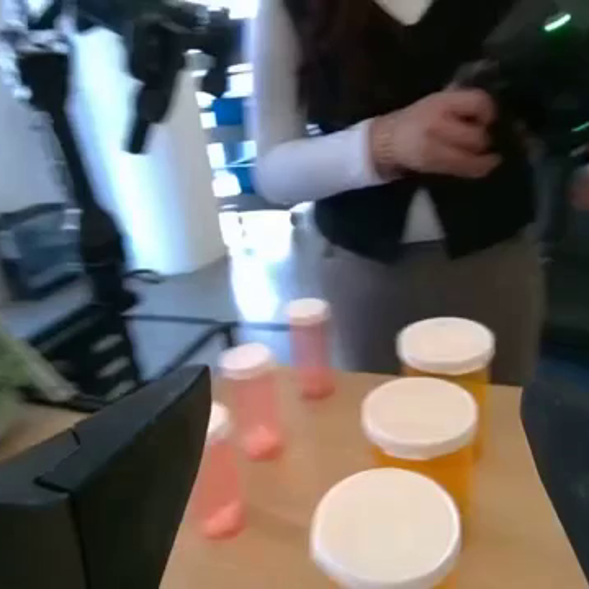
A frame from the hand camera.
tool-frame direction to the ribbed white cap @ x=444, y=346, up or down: down
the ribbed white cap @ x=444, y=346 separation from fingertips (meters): 0.224
